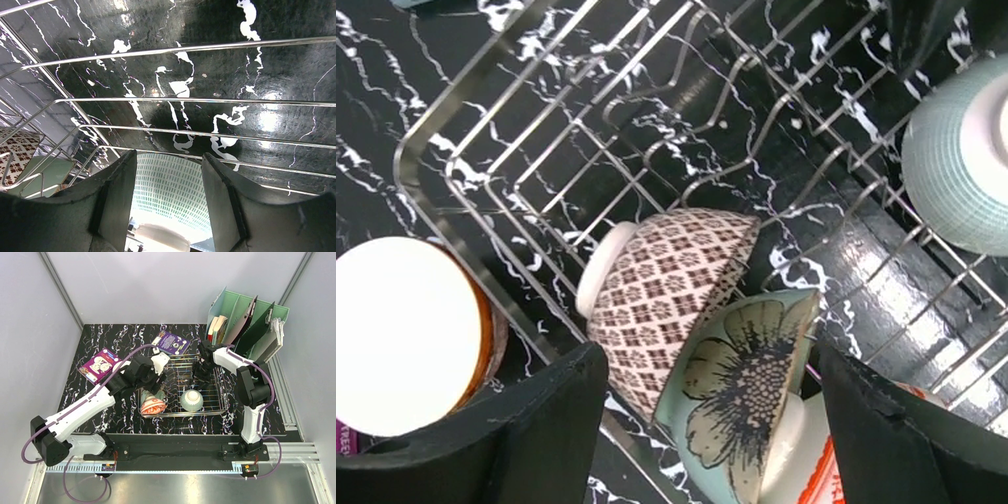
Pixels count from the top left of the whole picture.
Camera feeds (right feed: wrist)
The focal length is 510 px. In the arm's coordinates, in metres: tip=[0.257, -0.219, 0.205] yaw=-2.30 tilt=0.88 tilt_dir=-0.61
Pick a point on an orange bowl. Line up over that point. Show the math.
Orange bowl: pixel (391, 333)
Spot straight below the gripper: (740, 331)
Gap right in the picture ≈ -0.210 m
Gap up in the picture ≈ -0.011 m
Picture right, in the arm's axes = (cos(yaw), sin(yaw)) = (cos(-2.30), sin(-2.30)) = (-0.666, -0.746)
Picture up, in the arm's axes = (-sin(yaw), cos(yaw)) = (0.746, -0.666)
Move = gap right × picture right + gap up × picture up = -0.210 × (-0.666, -0.746) + (-0.011) × (0.746, -0.666) = (0.132, 0.164) m
Goal = tip + move = (0.257, -0.219) + (0.132, 0.164) = (0.389, -0.055) m
Distance to move = √(0.132² + 0.164²) = 0.211 m
Lined up already (within 0.02 m)? 0.211 ≥ 0.02, so no
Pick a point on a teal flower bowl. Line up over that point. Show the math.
Teal flower bowl: pixel (740, 387)
Spot straight below the gripper: (740, 331)
Gap right in the picture ≈ 0.002 m
Gap up in the picture ≈ -0.021 m
Picture right, in the arm's axes = (cos(yaw), sin(yaw)) = (cos(-2.30), sin(-2.30)) = (-0.666, -0.746)
Picture up, in the arm's axes = (-sin(yaw), cos(yaw)) = (0.746, -0.666)
Move = gap right × picture right + gap up × picture up = 0.002 × (-0.666, -0.746) + (-0.021) × (0.746, -0.666) = (-0.017, 0.012) m
Goal = tip + move = (0.257, -0.219) + (-0.017, 0.012) = (0.240, -0.207) m
Distance to move = √((-0.017)² + 0.012²) = 0.021 m
Lined up already (within 0.02 m)? 0.021 ≥ 0.02, so no
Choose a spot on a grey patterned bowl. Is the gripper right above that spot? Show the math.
Grey patterned bowl: pixel (668, 287)
Spot straight below the gripper: (740, 331)
Gap right in the picture ≈ -0.029 m
Gap up in the picture ≈ 0.019 m
Picture right, in the arm's axes = (cos(yaw), sin(yaw)) = (cos(-2.30), sin(-2.30)) = (-0.666, -0.746)
Picture up, in the arm's axes = (-sin(yaw), cos(yaw)) = (0.746, -0.666)
Move = gap right × picture right + gap up × picture up = -0.029 × (-0.666, -0.746) + 0.019 × (0.746, -0.666) = (0.033, 0.009) m
Goal = tip + move = (0.257, -0.219) + (0.033, 0.009) = (0.290, -0.210) m
Distance to move = √(0.033² + 0.009²) = 0.034 m
Lined up (within 0.02 m)? 0.034 ≥ 0.02, so no
